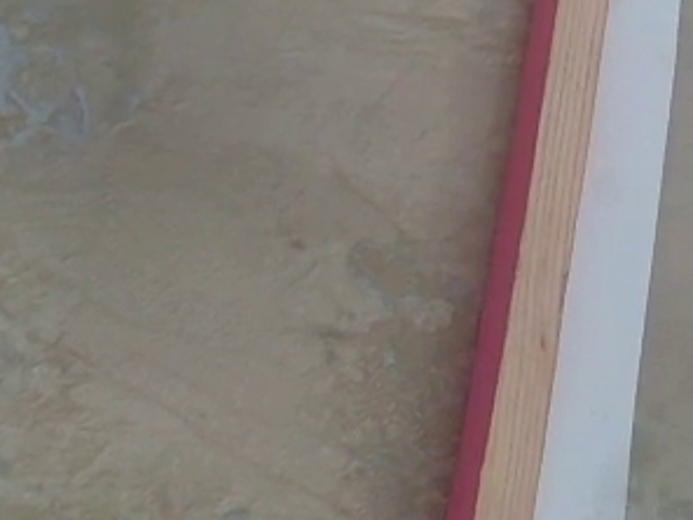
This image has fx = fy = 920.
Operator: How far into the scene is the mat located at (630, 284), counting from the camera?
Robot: approximately 25.1cm
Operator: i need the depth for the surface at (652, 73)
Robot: approximately 26.6cm
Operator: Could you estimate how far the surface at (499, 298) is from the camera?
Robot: approximately 23.7cm
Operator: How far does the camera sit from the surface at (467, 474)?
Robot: approximately 22.6cm
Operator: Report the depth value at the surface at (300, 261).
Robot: approximately 23.4cm
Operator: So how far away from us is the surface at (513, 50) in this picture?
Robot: approximately 26.0cm
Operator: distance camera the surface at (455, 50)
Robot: approximately 25.6cm
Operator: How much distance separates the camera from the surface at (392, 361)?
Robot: approximately 23.3cm
